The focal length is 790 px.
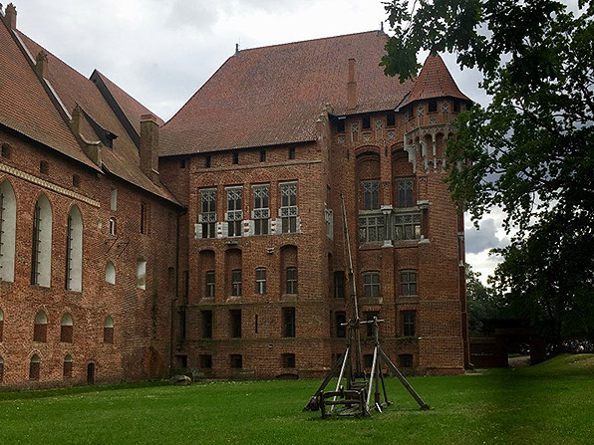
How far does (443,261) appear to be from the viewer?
39.6m

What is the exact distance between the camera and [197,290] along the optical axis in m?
41.7

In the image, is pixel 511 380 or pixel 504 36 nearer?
pixel 504 36

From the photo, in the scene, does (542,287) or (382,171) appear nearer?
(542,287)

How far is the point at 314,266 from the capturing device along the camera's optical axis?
130ft

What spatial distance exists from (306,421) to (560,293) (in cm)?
1838

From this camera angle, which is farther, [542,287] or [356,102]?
[356,102]

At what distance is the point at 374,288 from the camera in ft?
136

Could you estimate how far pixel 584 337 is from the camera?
5259 centimetres

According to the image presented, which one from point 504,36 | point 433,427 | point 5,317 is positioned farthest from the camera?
point 5,317

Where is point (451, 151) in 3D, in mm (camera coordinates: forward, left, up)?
(31516, -6173, 2819)

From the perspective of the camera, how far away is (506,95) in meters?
29.6

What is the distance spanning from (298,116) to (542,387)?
78.2 feet

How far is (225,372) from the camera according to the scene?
40281 mm

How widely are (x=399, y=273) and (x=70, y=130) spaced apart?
17751 mm

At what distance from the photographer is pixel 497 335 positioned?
1966 inches

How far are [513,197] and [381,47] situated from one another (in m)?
19.5

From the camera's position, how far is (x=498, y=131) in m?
30.5

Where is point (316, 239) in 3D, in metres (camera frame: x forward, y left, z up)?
(39.91, -0.98, -0.85)

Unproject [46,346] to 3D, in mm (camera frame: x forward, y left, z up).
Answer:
(30547, 9677, -4810)

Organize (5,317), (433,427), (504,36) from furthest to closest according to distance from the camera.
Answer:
1. (5,317)
2. (433,427)
3. (504,36)

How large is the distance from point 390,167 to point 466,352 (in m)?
10.8

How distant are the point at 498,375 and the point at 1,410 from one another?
23077 millimetres
